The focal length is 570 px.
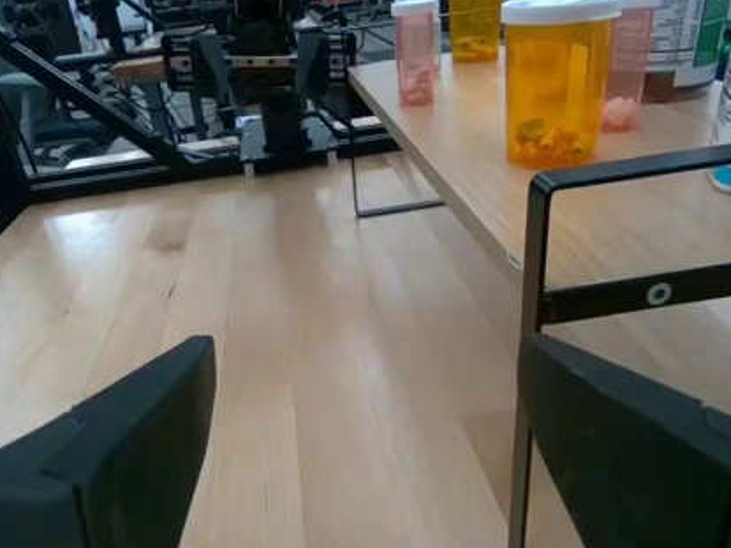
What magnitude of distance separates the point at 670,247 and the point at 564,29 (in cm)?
9.3

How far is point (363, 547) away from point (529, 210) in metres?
0.180

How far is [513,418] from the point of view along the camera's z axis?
32.4 centimetres

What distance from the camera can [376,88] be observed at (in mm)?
417

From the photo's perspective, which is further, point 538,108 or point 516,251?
point 538,108

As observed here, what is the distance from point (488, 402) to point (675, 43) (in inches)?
8.46

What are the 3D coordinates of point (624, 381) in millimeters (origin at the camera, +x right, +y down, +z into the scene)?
(38, 16, 87)

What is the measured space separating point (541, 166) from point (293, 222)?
0.361m

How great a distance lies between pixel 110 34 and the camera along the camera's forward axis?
2.071 m

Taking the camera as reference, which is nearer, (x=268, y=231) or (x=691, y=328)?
(x=691, y=328)

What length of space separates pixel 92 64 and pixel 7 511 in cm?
219.7

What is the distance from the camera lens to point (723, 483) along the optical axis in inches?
2.60

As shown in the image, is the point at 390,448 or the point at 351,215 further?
the point at 351,215

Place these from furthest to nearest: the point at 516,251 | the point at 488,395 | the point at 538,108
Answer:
1. the point at 488,395
2. the point at 538,108
3. the point at 516,251

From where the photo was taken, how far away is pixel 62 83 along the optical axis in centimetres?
65.5

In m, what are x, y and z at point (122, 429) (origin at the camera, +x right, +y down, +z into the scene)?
(-0.029, 0.018, 0.066)

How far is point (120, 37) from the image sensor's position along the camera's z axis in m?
2.100

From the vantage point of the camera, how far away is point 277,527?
0.272 metres

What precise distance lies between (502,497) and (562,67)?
0.195 meters

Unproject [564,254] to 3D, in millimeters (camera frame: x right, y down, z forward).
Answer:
(61, -6, 182)

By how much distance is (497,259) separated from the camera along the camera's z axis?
0.197 m

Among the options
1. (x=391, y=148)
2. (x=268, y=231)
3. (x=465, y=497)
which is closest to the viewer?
(x=465, y=497)

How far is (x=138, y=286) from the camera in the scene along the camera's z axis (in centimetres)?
48.8
